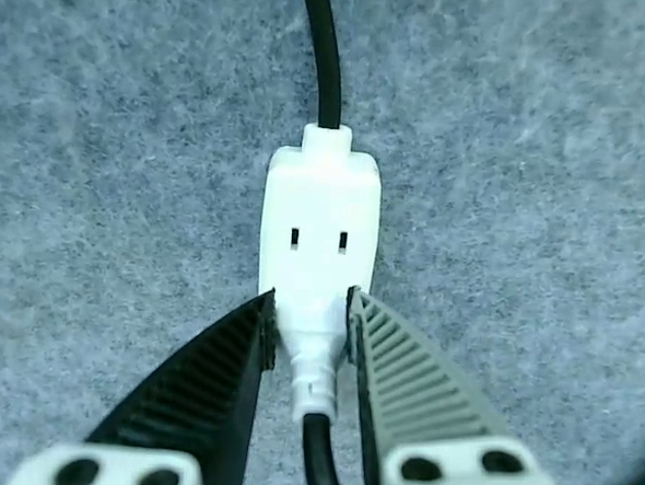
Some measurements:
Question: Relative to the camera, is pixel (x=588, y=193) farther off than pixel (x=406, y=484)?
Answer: yep

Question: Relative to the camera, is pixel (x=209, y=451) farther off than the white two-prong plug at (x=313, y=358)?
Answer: nope

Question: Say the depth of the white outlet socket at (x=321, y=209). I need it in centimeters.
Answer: 12.2

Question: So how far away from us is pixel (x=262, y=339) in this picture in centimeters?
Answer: 11.9

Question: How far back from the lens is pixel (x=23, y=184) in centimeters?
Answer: 13.0

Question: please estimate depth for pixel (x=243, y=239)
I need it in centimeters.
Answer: 13.6

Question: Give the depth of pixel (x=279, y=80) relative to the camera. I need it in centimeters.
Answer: 11.2

